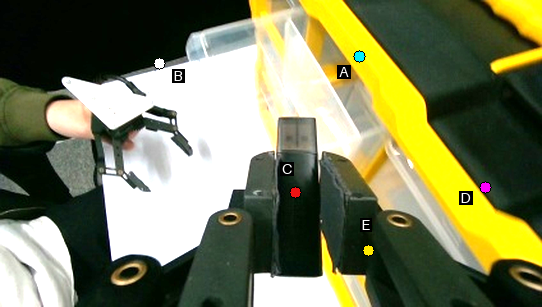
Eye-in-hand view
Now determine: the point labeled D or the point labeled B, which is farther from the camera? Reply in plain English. My answer is the point labeled B.
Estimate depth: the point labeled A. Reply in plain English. It's 0.167 meters away.
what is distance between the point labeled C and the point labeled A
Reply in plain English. Straight line: 0.115 meters.
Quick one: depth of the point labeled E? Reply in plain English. I'd estimate 0.069 meters.
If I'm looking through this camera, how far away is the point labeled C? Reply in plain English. The camera is 0.088 meters from the point labeled C.
